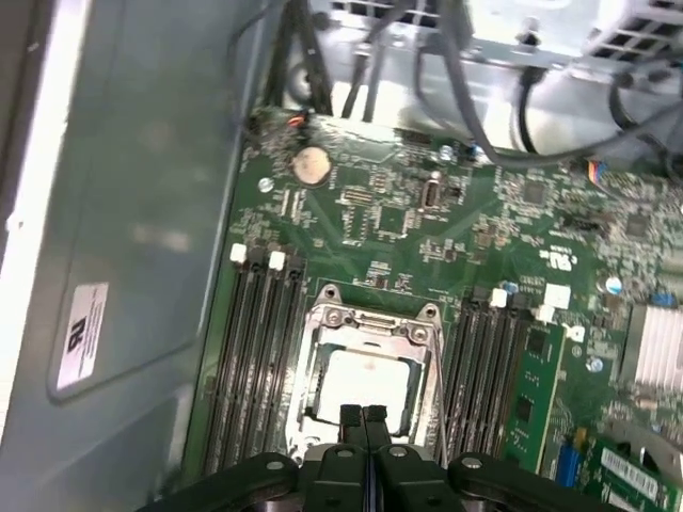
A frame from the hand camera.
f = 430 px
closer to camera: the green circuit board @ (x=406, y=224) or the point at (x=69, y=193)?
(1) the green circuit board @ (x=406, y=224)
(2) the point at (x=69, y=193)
2
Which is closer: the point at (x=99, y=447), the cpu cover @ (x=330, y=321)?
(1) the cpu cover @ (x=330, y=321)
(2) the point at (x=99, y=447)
2
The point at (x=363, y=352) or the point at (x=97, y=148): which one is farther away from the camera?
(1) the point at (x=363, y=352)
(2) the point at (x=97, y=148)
1
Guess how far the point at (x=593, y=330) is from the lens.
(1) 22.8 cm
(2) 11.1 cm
1
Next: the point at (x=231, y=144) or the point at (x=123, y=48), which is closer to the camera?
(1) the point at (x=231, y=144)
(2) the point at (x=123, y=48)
2
